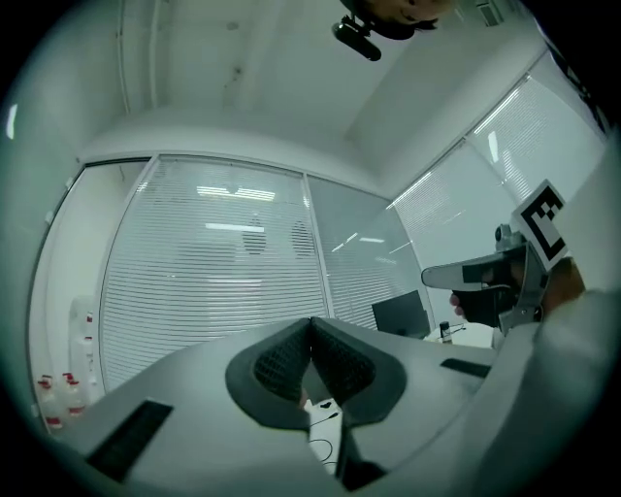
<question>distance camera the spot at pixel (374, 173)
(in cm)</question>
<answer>200.9 cm.</answer>
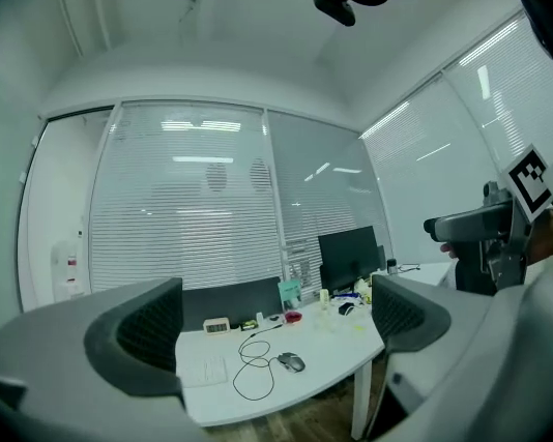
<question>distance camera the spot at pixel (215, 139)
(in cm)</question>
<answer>104.7 cm.</answer>
